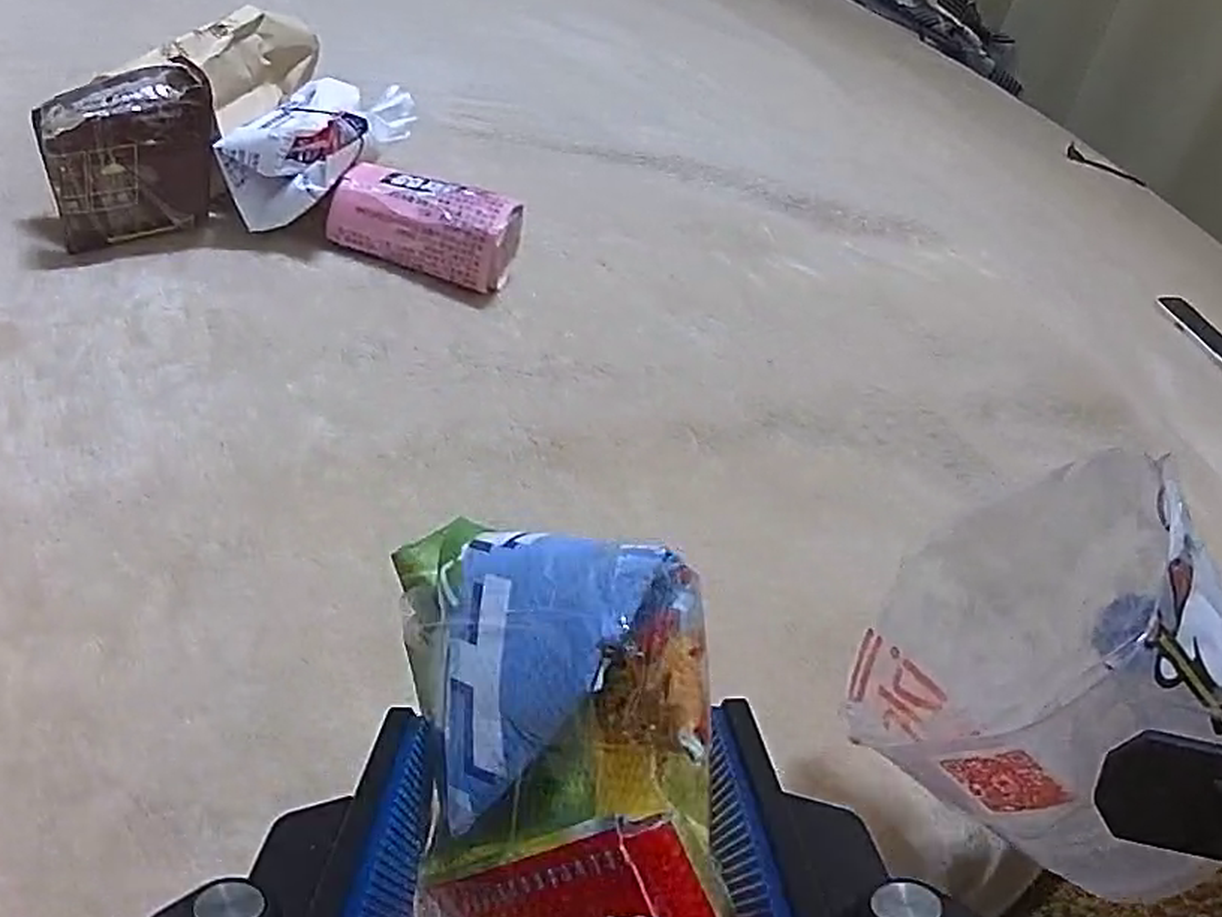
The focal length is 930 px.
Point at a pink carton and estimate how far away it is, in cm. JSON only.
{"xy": [457, 234], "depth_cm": 29.2}
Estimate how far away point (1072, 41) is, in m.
1.44
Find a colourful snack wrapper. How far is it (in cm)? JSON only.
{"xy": [556, 654], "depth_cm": 9.7}
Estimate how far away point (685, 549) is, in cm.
25.4
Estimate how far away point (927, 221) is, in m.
0.49
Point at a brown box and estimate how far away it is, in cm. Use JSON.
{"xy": [132, 167], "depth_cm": 25.3}
